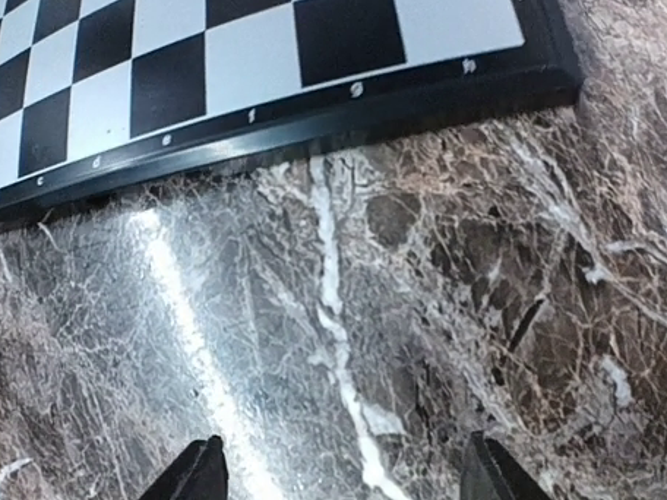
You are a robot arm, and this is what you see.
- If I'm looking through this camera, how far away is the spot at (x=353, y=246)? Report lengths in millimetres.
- Its depth is about 148 millimetres.
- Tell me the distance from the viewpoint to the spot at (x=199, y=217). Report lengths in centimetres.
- Somewhere near 16.5 centimetres.
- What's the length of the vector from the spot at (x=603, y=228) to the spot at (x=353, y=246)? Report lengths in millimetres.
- About 73 millimetres, straight-line.
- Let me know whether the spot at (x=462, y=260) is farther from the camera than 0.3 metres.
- No
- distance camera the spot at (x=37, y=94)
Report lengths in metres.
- Maybe 0.179 metres.
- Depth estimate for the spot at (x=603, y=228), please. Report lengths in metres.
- Around 0.126 metres.
